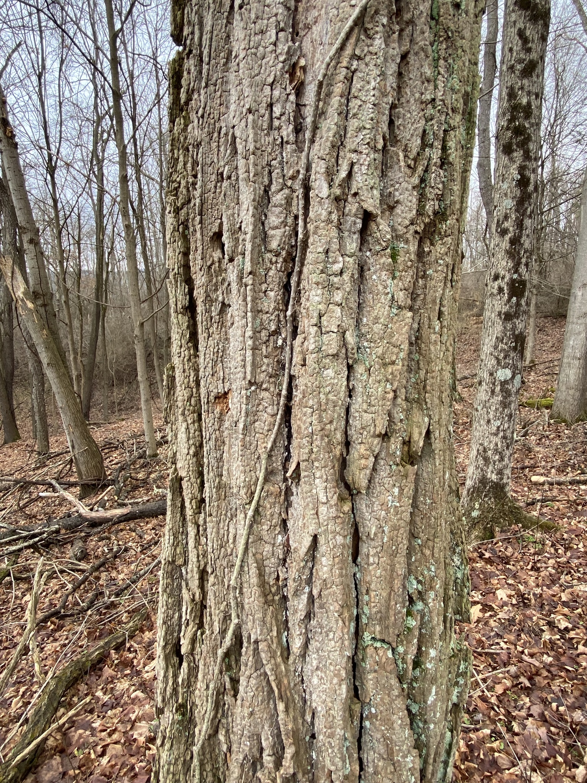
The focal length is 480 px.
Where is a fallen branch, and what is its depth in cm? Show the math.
Pixel: (114, 515)
Edges: (54, 524), (167, 507)
Size in the image = √((167 − 54)² + (524 − 507)²) = 114 px
Physical size ≈ 80.0 cm
Depth = focal length × physical size / size in the image = 480 × 80.0 / 114 = 336.8 cm
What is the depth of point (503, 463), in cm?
279.7
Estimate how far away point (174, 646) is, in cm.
128.7
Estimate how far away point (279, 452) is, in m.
1.150
